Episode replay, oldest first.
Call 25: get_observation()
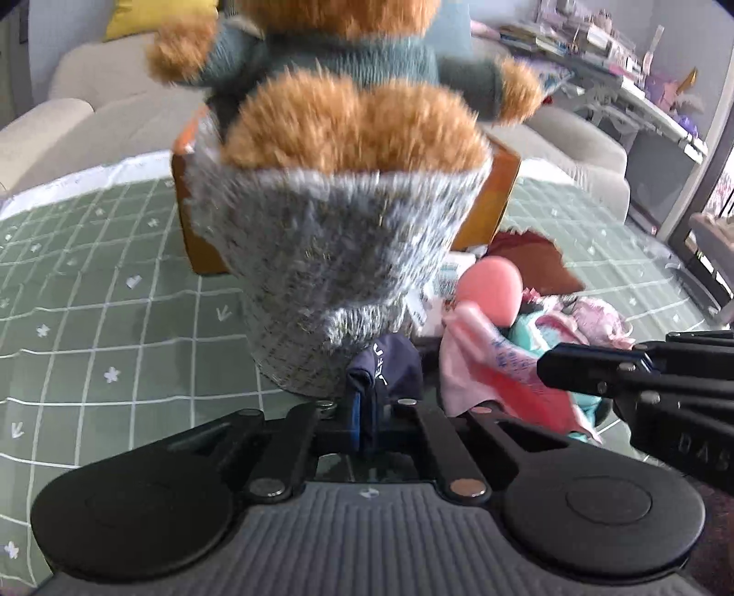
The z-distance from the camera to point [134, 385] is 19.5 cm.
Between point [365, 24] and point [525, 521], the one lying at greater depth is point [365, 24].
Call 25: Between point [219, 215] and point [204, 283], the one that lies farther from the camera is point [204, 283].
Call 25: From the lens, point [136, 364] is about 20.7 cm away.
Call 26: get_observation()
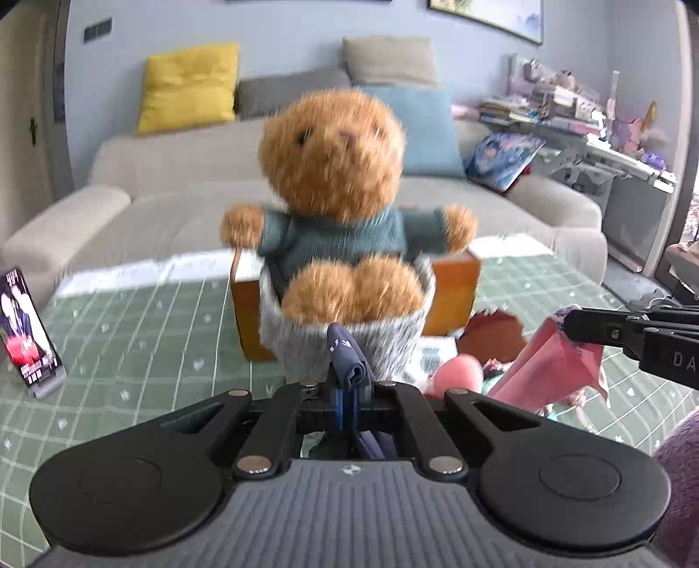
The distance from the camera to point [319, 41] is 114.5 cm.
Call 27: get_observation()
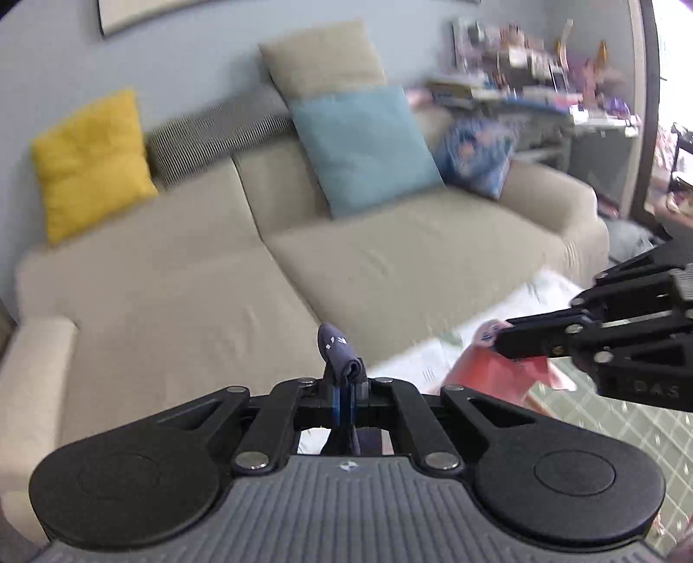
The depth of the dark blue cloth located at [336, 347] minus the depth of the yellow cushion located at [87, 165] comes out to -60.3 cm.
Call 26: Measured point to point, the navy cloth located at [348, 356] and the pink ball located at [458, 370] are 21.9 cm apart.
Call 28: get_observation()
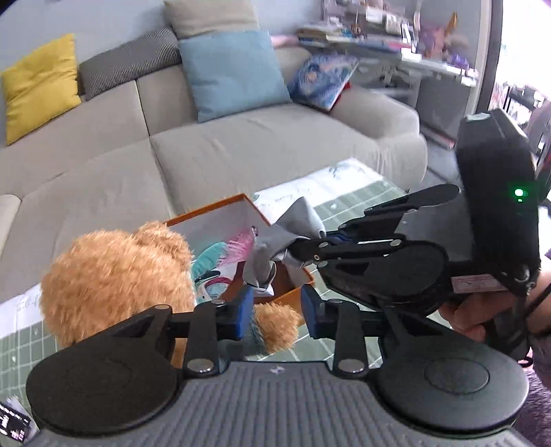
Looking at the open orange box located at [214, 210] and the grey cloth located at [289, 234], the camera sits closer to the grey cloth.
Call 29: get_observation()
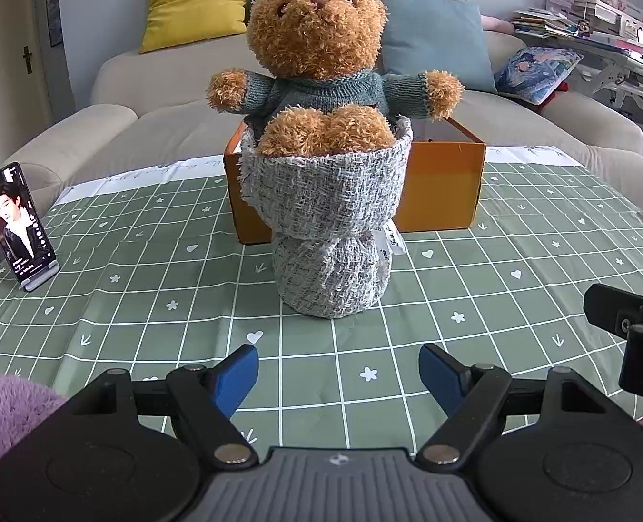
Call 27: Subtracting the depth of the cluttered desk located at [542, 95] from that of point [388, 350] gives -30.9 cm.
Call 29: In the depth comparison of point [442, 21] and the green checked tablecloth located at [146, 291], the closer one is the green checked tablecloth located at [146, 291].
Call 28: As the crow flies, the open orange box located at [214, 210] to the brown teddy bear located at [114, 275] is 31.9 cm.
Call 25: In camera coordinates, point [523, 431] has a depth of 8.0 cm.
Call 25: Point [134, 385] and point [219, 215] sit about 17.0 cm from each other.
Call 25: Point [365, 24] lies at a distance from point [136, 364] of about 25.5 cm.
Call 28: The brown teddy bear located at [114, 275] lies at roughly 11.1 cm from the camera.
